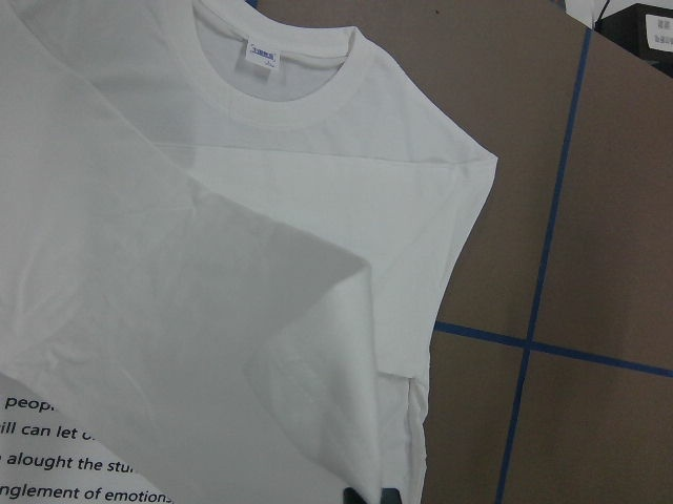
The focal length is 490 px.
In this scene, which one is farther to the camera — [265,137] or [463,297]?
[463,297]

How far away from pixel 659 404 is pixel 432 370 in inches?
15.64

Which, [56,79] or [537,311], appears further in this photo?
[537,311]

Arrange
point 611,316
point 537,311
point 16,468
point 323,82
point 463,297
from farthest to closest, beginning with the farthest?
1. point 611,316
2. point 537,311
3. point 463,297
4. point 323,82
5. point 16,468

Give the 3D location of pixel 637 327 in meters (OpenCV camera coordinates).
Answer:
(0.406, 0.098, 0.659)

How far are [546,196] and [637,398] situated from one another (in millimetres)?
320

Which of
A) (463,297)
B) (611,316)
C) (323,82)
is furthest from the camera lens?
(611,316)

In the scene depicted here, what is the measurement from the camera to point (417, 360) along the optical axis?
49.8 centimetres

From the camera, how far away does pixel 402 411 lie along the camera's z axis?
1.624ft

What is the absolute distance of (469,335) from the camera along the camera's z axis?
0.539 m

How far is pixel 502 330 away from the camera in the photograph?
0.558 meters

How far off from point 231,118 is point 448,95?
0.774 ft

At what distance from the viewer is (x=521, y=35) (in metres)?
0.560

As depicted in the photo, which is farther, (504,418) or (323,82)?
(504,418)

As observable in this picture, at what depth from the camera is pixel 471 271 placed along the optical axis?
53.8 centimetres

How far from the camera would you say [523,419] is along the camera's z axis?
0.575m

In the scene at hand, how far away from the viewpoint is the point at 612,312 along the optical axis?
63.6 centimetres

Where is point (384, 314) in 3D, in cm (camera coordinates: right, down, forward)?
(4.7, 5.9, 48.8)

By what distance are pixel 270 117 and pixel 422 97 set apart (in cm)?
16.7

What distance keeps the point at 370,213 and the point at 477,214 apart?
13.4 centimetres

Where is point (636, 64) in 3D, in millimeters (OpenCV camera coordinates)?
(397, -253, 645)

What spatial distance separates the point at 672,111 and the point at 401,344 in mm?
530

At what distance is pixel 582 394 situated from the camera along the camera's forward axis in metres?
0.616
